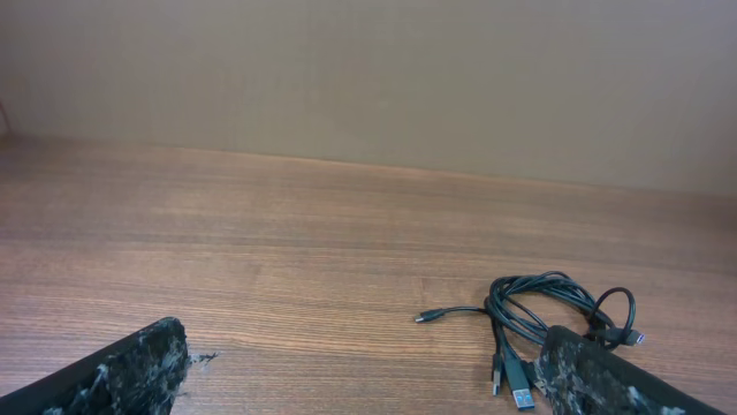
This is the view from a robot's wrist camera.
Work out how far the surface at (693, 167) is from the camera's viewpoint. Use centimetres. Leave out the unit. 63.3
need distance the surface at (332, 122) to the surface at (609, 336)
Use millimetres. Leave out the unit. 449
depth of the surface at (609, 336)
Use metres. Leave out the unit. 0.314
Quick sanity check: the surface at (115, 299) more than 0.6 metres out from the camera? no
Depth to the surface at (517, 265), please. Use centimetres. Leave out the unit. 42.3
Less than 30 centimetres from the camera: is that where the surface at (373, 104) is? no
